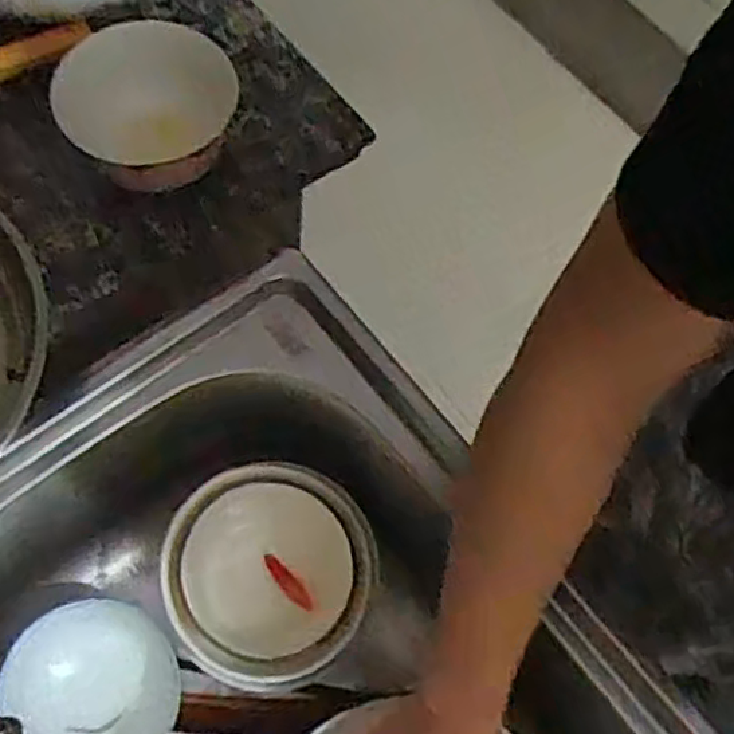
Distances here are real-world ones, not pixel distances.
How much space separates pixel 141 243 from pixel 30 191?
0.251ft

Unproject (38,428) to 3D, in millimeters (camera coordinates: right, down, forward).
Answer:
(-188, 35, 504)

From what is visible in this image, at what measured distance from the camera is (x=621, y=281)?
361mm

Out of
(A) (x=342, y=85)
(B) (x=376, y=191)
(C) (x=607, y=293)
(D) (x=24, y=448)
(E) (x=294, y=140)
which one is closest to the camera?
(C) (x=607, y=293)

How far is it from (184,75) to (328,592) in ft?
1.187

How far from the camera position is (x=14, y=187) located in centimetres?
54.3

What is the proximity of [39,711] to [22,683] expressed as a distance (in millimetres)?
22

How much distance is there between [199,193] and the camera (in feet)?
1.819

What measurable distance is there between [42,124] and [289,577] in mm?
349

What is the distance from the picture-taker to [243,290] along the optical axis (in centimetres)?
54.7

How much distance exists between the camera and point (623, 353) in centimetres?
37.4

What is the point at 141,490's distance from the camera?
612mm

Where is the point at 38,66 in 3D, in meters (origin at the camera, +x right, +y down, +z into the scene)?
(-0.214, -0.195, 0.568)

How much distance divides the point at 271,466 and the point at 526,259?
0.736 metres

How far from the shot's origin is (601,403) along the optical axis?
385mm

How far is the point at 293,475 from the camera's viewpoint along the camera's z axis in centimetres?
61.5

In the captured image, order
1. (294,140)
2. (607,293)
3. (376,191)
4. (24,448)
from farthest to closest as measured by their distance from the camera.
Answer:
1. (376,191)
2. (294,140)
3. (24,448)
4. (607,293)

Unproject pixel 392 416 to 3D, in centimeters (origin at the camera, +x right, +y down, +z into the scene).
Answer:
(1.6, 3.2, 57.3)

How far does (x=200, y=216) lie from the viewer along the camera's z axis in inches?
21.78

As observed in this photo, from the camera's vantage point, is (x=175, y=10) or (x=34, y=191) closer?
(x=34, y=191)

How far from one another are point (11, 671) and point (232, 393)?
0.749 ft

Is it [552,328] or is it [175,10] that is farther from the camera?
[175,10]
